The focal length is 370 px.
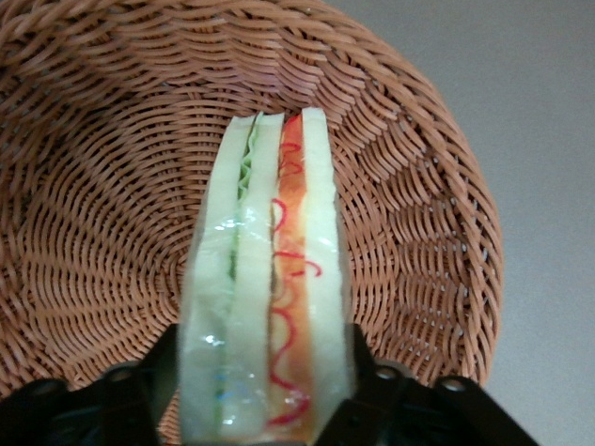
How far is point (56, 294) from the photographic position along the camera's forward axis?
8.24 inches

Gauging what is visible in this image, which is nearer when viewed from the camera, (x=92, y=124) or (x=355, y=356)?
(x=355, y=356)

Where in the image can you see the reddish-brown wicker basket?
(99, 185)

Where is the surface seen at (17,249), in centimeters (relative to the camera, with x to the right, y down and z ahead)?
(-15.7, 1.5, 20.3)

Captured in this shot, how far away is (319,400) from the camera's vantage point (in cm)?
10.4

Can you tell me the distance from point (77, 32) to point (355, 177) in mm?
143

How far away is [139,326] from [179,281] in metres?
0.04

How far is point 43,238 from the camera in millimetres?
203

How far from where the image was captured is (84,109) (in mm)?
186

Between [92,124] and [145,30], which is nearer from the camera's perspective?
[145,30]

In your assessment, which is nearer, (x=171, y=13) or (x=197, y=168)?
(x=171, y=13)

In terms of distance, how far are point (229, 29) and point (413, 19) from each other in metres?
0.10

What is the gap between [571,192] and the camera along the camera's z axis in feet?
0.71

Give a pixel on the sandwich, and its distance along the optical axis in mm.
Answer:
(269, 289), 116 mm

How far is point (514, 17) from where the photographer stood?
20.0cm

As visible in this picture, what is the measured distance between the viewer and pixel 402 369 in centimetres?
11.1

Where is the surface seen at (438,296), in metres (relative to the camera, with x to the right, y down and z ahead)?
(0.072, 0.037, 0.185)

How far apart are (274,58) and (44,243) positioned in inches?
6.34

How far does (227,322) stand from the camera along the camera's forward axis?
4.38 inches
